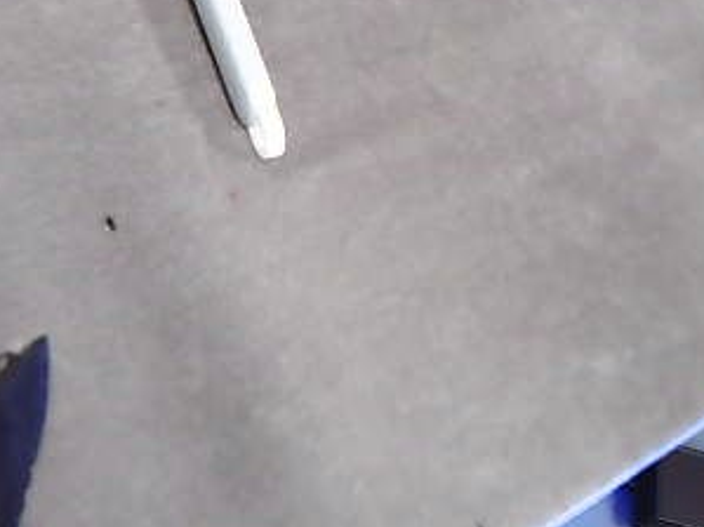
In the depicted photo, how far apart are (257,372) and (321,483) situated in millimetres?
40

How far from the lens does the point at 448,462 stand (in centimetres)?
35.9

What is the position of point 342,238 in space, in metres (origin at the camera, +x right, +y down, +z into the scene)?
(-0.003, -0.009, 0.378)

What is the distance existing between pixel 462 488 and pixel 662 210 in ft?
0.49

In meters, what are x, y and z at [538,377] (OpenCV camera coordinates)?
(0.066, 0.040, 0.381)

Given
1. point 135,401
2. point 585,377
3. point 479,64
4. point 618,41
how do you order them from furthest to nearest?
point 618,41 → point 479,64 → point 585,377 → point 135,401

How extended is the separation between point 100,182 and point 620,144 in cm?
21.1

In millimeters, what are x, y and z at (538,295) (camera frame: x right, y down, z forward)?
(69, 12, 395)

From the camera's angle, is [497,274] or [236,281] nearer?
[236,281]

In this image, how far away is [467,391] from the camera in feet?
1.22

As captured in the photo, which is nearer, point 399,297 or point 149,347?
point 149,347

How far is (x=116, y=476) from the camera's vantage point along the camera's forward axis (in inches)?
12.79

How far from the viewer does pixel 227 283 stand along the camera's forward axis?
35.8 centimetres

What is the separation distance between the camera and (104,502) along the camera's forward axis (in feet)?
1.05

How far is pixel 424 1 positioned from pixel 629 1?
104mm

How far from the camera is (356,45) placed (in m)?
0.41

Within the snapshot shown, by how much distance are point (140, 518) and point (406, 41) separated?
0.21m

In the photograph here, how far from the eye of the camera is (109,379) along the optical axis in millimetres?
335

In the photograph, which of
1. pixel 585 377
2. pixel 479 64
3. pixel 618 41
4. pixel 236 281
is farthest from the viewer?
pixel 618 41

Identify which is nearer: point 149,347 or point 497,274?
point 149,347

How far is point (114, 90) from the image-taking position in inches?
14.66

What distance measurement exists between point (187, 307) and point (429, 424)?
3.50 inches

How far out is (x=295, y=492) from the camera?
33.9 centimetres
